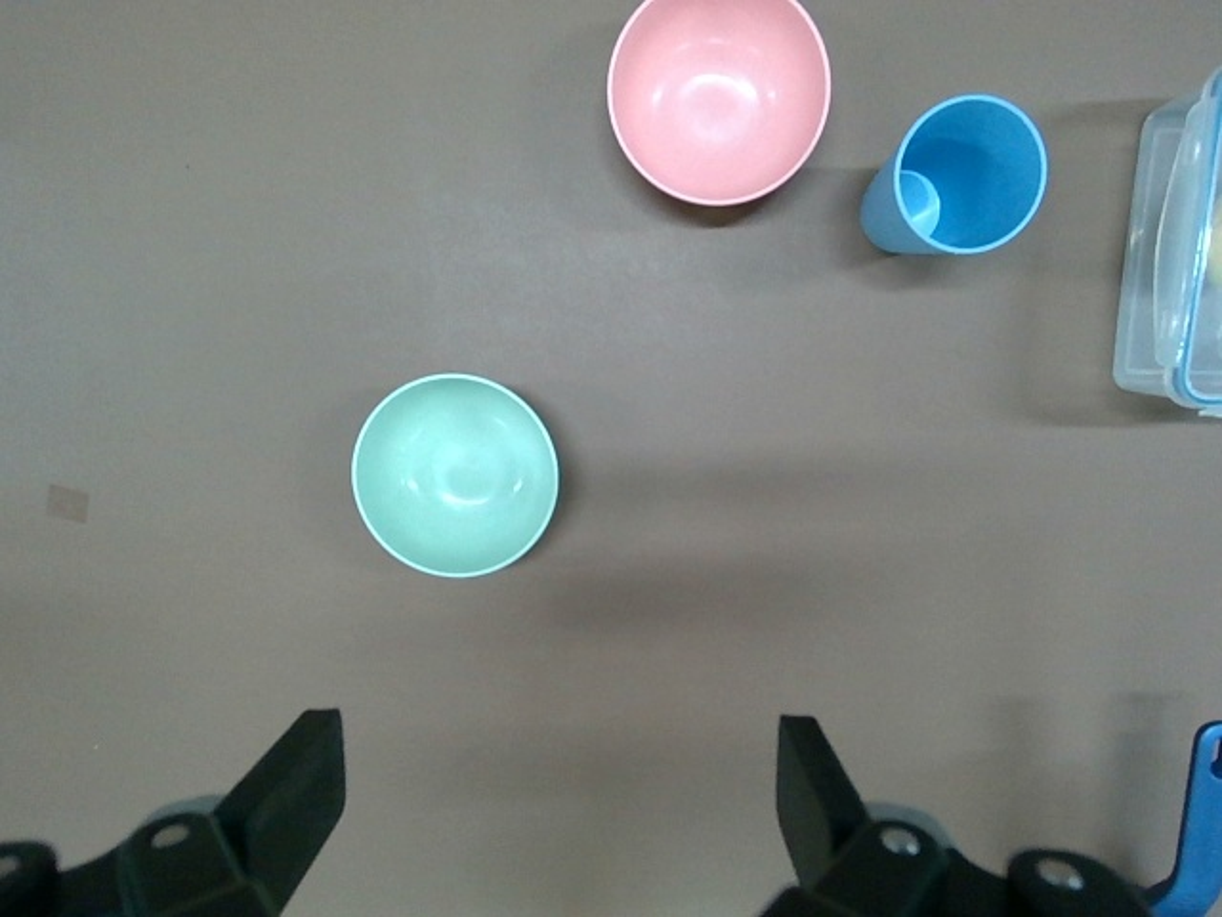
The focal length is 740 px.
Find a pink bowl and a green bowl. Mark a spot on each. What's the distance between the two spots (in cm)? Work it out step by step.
Pink bowl: at (718, 85), depth ≈ 47.9 cm
Green bowl: at (455, 472), depth ≈ 52.8 cm
Offset across the image ≈ 31.2 cm
Depth offset = 52.8 − 47.9 = 4.9 cm
Straight-line distance = √(offset across the image² + depth offset²) = √(31.2² + 4.9²) = 31.6 cm
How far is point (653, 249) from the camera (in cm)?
51.0
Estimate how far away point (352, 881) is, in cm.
58.6
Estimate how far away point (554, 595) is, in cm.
54.9
